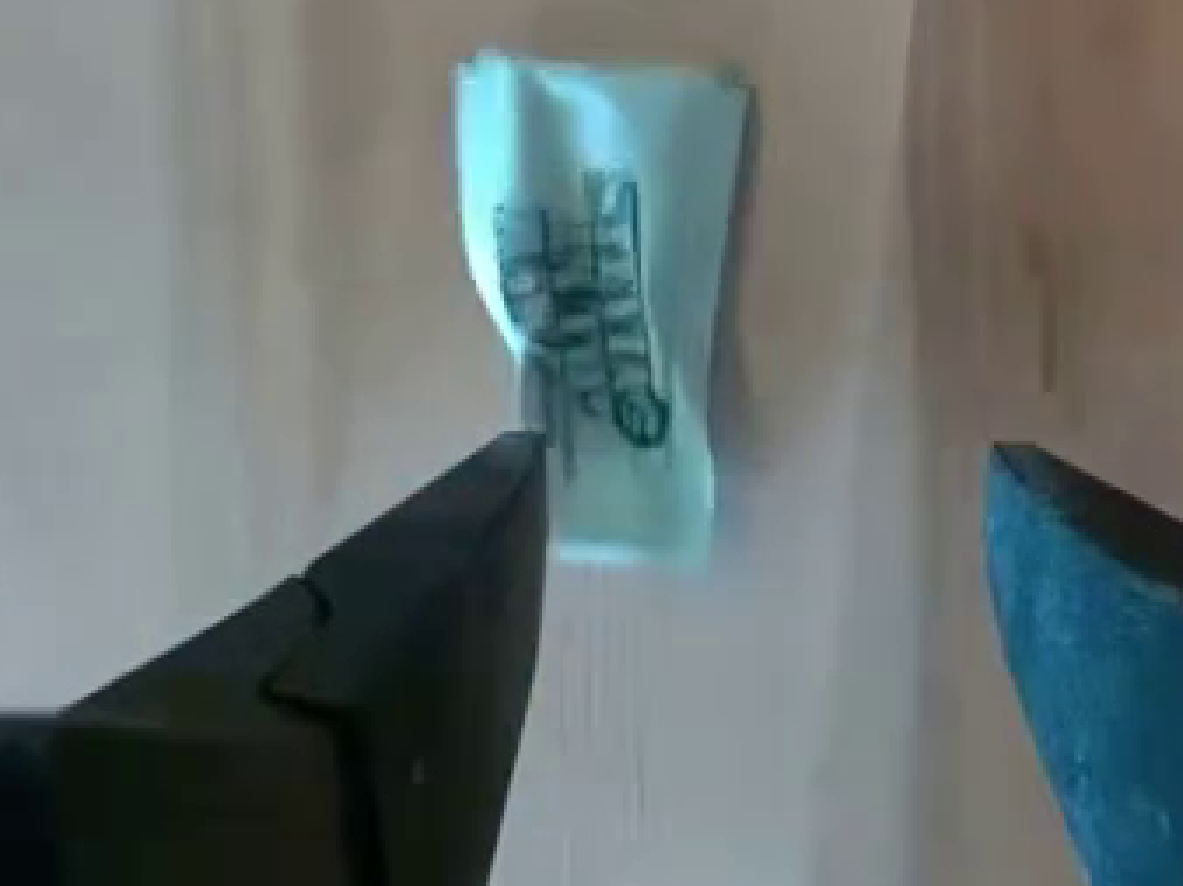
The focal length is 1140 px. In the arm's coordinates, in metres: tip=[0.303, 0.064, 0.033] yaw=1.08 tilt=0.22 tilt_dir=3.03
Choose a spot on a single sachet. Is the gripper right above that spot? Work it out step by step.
Single sachet: pixel (617, 506)
Spot straight below the gripper: (784, 414)
Error right in the image ≈ -0.020 m
Error up in the image ≈ -0.011 m
Image right, in the arm's axes = (cos(yaw), sin(yaw)) = (cos(1.08), sin(1.08)) = (0.471, 0.882)
Image up, in the arm's axes = (-sin(yaw), cos(yaw)) = (-0.882, 0.471)
Move = error right × image right + error up × image up = -0.020 × (0.471, 0.882) + (-0.011) × (-0.882, 0.471) = (0.000, -0.023) m
Goal = tip + move = (0.303, 0.064) + (0.000, -0.023) = (0.303, 0.041) m
Length of the move = √(0.000² + (-0.023)²) = 0.023 m
Lined up (within 0.02 m)? 0.023 ≥ 0.02, so no
